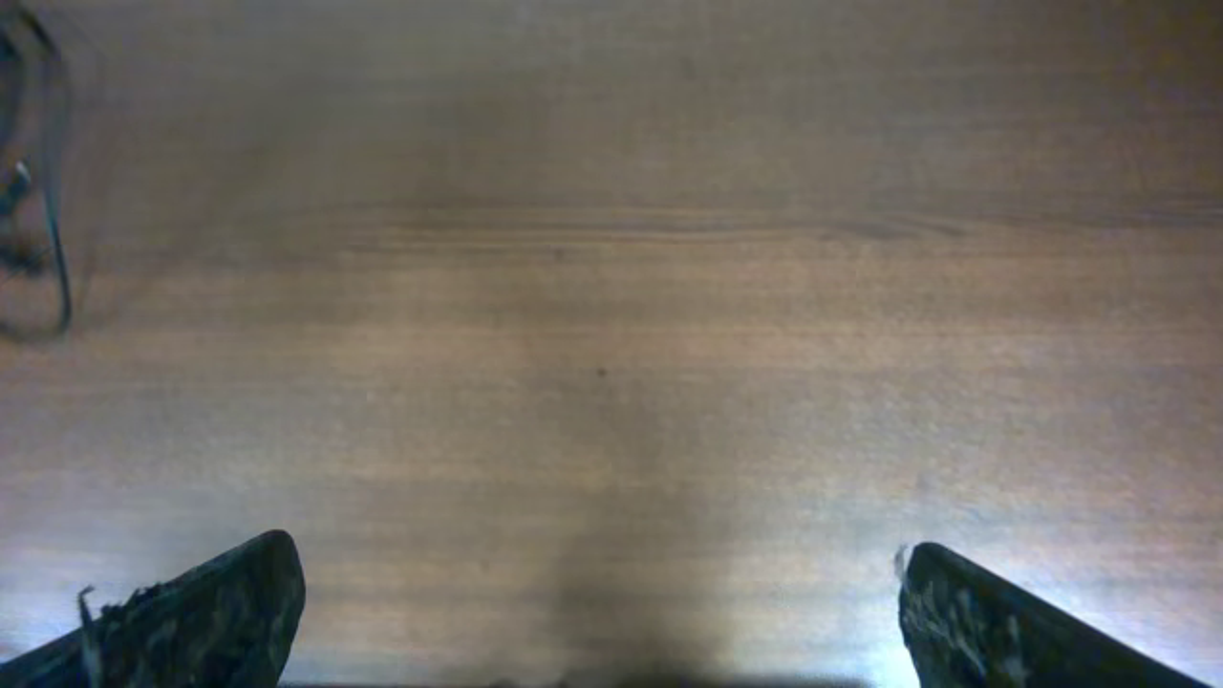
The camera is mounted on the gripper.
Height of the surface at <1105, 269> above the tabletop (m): 0.000
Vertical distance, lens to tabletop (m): 0.445
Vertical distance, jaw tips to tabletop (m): 0.345
